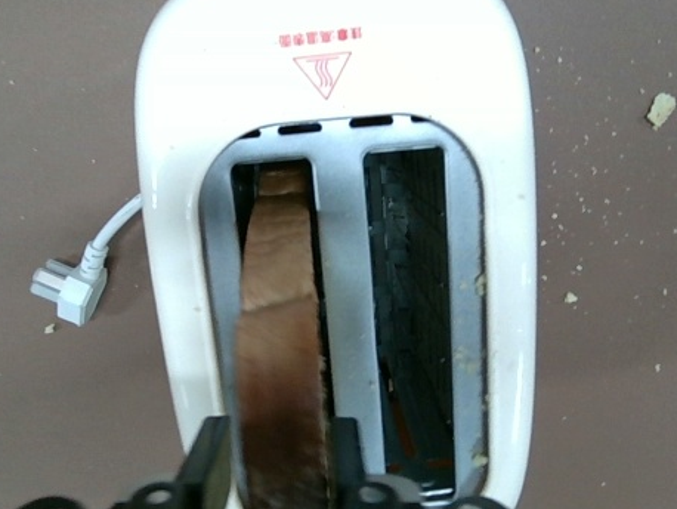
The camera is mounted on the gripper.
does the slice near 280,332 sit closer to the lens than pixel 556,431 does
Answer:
Yep.
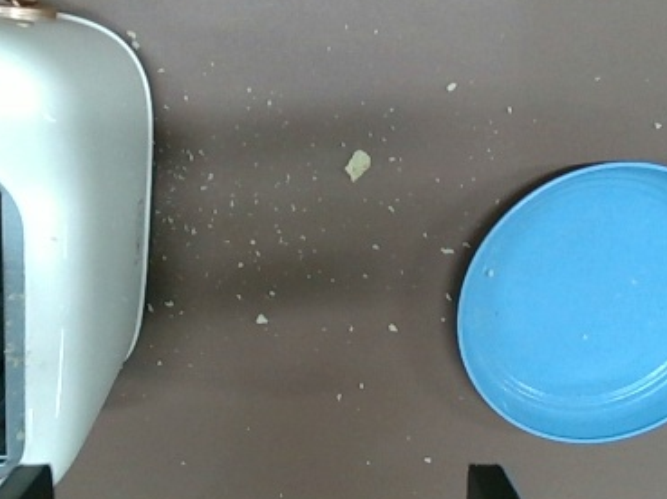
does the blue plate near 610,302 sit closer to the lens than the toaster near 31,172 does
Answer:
Nope.
